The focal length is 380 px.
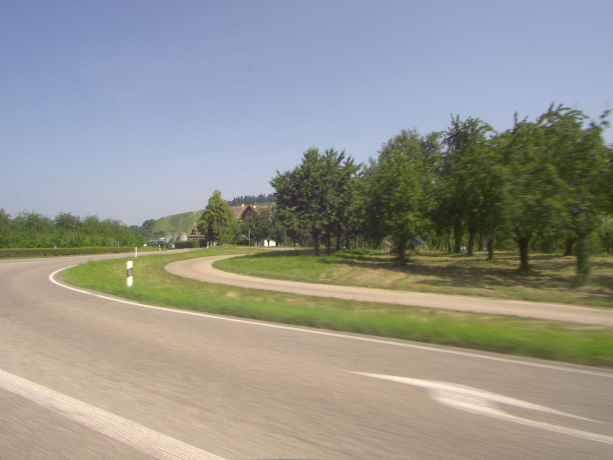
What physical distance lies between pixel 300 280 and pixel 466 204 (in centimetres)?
1087

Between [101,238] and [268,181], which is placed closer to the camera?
[268,181]

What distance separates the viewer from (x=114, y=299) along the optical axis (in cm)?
947

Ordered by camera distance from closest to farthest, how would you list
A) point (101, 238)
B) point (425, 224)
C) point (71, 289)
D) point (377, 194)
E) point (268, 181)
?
point (71, 289) → point (425, 224) → point (377, 194) → point (268, 181) → point (101, 238)

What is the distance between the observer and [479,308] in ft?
34.9

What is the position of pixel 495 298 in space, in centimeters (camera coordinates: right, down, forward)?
(599, 211, 1235)

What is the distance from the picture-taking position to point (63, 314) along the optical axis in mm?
7389

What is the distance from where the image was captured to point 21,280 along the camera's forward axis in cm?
1396

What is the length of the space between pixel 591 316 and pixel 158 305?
10723 millimetres

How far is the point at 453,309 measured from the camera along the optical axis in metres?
10.5

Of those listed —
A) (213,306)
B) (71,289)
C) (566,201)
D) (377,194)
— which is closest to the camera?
(213,306)

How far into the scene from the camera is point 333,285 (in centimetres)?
1553

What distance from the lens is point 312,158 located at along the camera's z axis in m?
27.6

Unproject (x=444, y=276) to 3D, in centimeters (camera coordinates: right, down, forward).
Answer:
(712, 235, 1998)

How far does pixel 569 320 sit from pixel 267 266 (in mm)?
14317

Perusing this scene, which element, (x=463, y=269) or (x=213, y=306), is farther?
(x=463, y=269)

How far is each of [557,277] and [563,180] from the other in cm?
852

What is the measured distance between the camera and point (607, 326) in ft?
28.6

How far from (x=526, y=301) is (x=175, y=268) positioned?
18.6 meters

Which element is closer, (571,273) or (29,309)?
(29,309)

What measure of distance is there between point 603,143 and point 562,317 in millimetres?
8721

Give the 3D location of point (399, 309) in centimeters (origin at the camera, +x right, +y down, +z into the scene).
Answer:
(242, 200, 1001)

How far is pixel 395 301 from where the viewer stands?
1171 cm
